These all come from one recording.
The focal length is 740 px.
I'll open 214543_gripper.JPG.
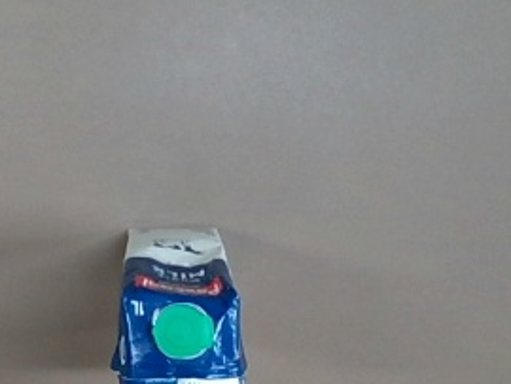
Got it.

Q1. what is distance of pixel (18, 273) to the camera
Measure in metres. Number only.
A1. 0.595

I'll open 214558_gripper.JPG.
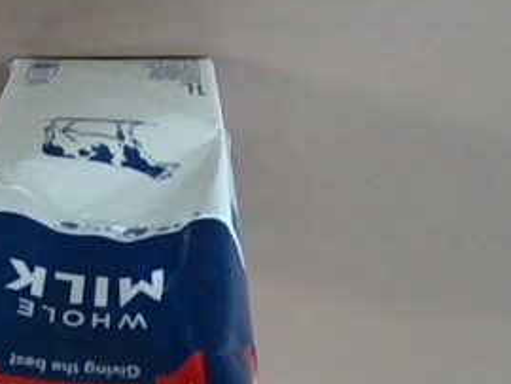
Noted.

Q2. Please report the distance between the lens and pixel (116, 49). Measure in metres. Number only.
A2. 0.268

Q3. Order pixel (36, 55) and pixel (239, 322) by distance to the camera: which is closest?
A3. pixel (239, 322)

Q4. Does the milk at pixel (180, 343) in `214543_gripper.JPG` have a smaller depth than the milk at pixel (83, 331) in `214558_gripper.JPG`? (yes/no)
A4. no

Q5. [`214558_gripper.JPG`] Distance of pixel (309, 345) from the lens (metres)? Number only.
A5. 0.345

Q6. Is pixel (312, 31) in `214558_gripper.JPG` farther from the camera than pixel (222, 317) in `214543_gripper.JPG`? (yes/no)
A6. no

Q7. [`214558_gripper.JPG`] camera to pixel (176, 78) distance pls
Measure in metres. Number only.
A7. 0.255

